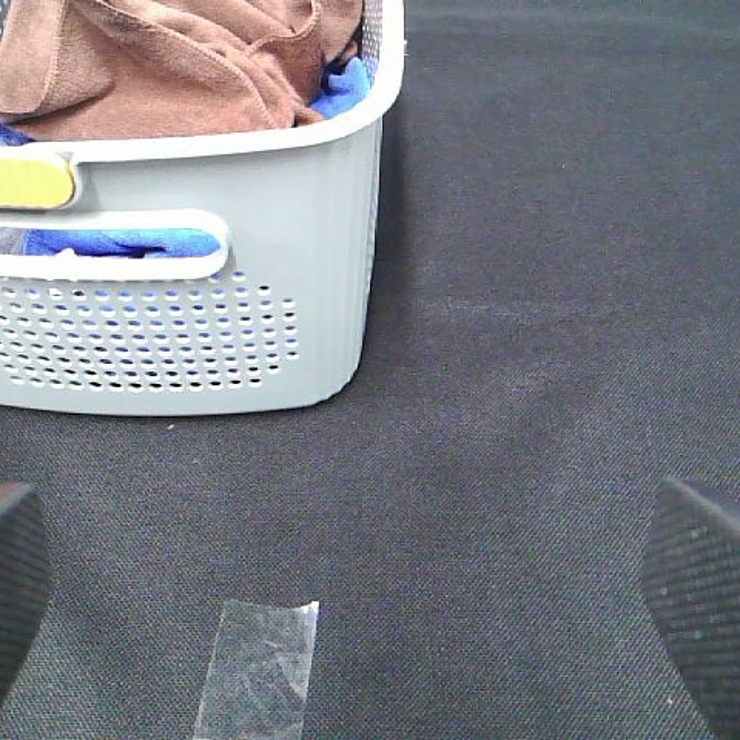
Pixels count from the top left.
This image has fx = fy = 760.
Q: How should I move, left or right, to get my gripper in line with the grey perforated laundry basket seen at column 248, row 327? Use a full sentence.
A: Compared with the jaws, the grey perforated laundry basket seen at column 248, row 327 is off to the left.
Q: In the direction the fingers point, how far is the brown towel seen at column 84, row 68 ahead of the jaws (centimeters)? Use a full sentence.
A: Ignoring sideways offset, the brown towel seen at column 84, row 68 is ahead of the fingertips along the gripper's axis by 39.2 centimeters.
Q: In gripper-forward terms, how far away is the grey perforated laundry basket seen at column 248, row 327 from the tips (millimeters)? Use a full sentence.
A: The forward offset of the grey perforated laundry basket seen at column 248, row 327 from the gripper's fingertips along the approach axis is 238 millimeters.
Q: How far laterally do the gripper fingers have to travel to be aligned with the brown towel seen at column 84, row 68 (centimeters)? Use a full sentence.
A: The left/right displacement of the brown towel seen at column 84, row 68 relative to the tool tip is 15.4 centimeters to the left.
